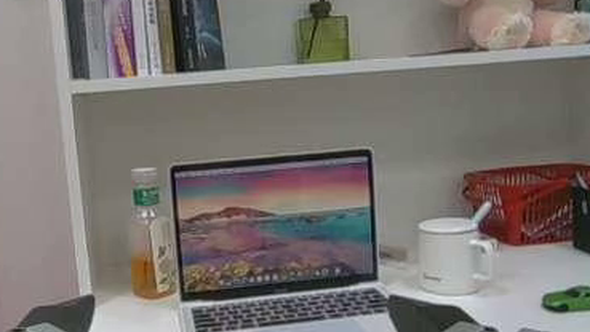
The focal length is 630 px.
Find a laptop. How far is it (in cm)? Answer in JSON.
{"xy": [277, 246], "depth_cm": 92.0}
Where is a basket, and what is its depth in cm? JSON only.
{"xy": [530, 195], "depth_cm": 107.8}
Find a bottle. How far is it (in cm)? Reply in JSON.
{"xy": [152, 257], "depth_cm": 96.4}
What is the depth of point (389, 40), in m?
1.203
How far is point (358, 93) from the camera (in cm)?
121.0
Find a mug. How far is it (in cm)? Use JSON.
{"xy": [454, 257], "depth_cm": 88.2}
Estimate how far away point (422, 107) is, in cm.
122.7
